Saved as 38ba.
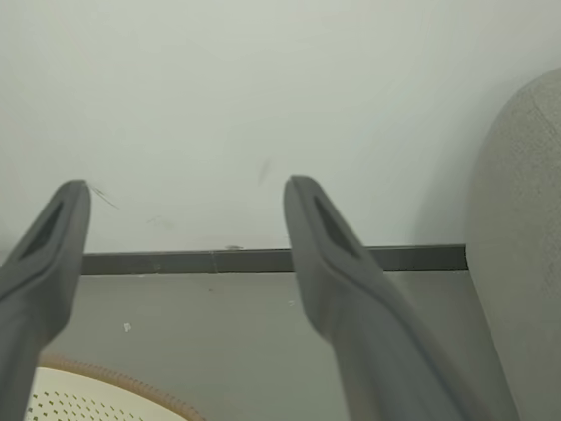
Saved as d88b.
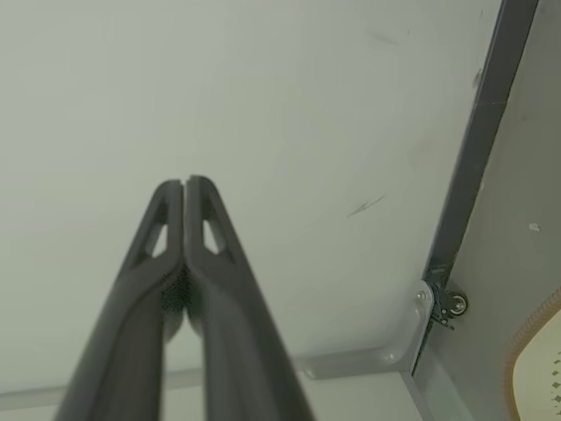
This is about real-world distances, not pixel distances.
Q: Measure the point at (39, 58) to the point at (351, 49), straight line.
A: About 13.4 inches apart.
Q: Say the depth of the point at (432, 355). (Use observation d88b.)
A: It's about 37.4 inches away.
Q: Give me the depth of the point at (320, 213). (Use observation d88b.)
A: Approximately 28.4 inches.
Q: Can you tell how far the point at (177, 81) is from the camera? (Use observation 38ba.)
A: Close to 22.2 inches.
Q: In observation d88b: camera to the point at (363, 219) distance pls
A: Roughly 29.5 inches.
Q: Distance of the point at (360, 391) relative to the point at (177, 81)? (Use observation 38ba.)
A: I get 21.0 inches.
